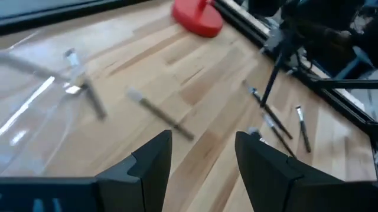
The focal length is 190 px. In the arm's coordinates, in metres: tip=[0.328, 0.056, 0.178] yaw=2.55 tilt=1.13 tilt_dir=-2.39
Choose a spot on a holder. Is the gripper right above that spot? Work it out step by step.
Holder: at (26, 109)
Going straight down, the gripper lands at: (136, 211)
Offset right in the picture: about -0.160 m
Offset up in the picture: about 0.098 m
Picture right, in the arm's axes = (cos(yaw), sin(yaw)) = (cos(2.55), sin(2.55)) = (-0.830, 0.558)
Picture up, in the arm's axes = (-sin(yaw), cos(yaw)) = (-0.558, -0.830)
Move = offset right * picture right + offset up * picture up = -0.160 * (-0.830, 0.558) + 0.098 * (-0.558, -0.830) = (0.078, -0.171) m
Target = tip + move = (0.328, 0.056) + (0.078, -0.171) = (0.406, -0.115) m
Length of the move = sqrt(0.078^2 + (-0.171)^2) = 0.188 m
Lined up (within 0.02 m)? 0.188 >= 0.02, so no
